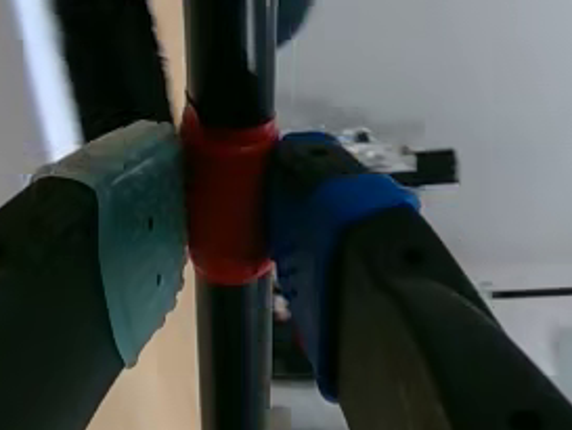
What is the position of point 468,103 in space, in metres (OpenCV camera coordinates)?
(0.430, -0.263, 1.915)

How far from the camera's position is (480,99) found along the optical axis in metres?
1.895

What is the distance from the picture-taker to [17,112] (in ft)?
1.067

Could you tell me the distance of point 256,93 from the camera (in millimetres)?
113

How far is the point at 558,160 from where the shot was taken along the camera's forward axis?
2092mm

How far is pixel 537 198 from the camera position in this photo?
2.268 meters

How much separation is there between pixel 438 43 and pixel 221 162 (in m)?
1.690

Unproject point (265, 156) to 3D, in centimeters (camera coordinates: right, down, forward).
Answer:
(-0.3, -0.9, 11.9)

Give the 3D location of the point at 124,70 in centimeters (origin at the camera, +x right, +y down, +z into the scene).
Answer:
(-7.1, -6.4, 35.9)

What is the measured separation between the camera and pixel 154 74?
0.378m

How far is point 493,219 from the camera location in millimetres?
2380

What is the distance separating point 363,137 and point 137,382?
4.764 ft

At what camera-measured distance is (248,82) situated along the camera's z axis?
112mm

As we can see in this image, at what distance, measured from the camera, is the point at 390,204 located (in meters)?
0.101
